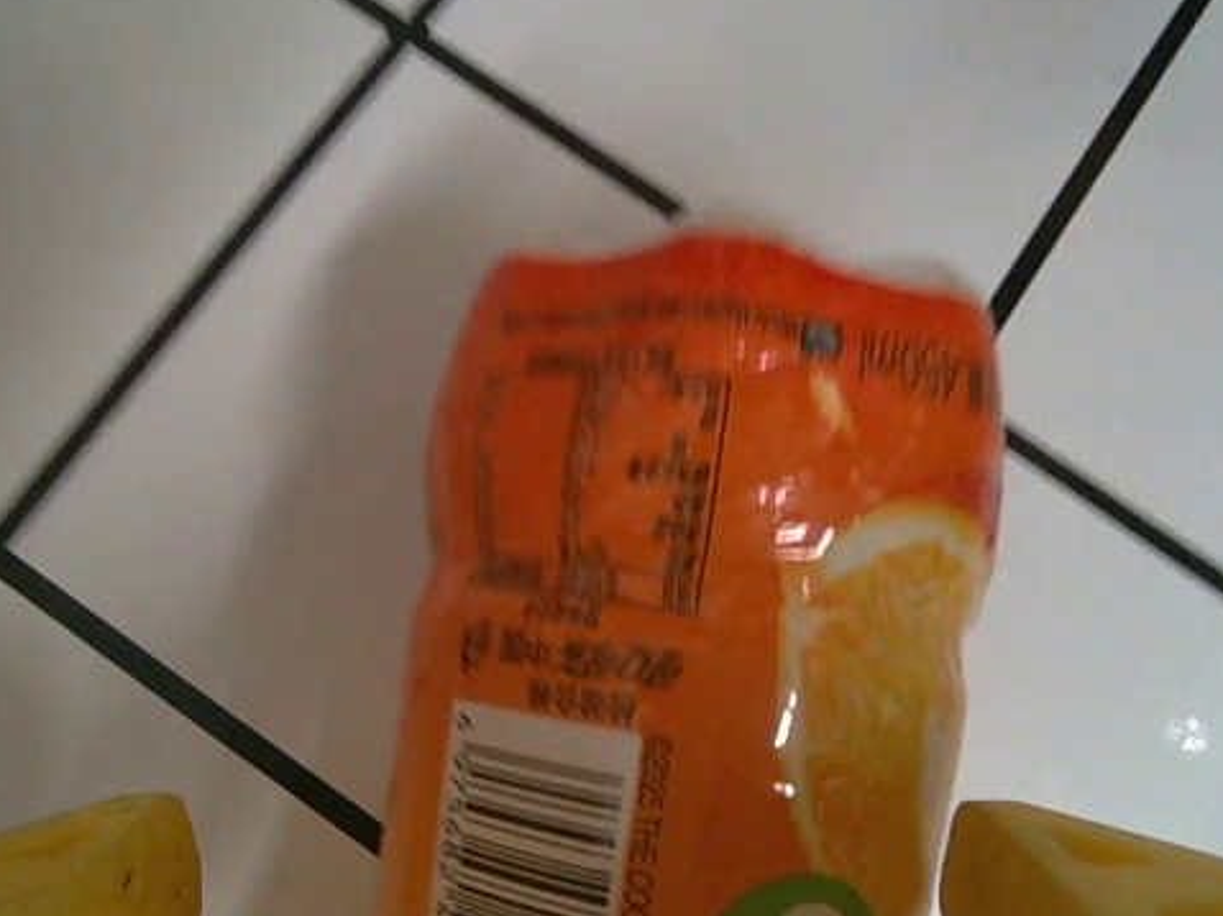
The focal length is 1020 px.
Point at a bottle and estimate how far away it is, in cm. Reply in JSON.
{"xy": [717, 449], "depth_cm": 8.7}
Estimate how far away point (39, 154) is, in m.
0.15
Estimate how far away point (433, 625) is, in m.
0.10
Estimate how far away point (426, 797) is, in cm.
9.4
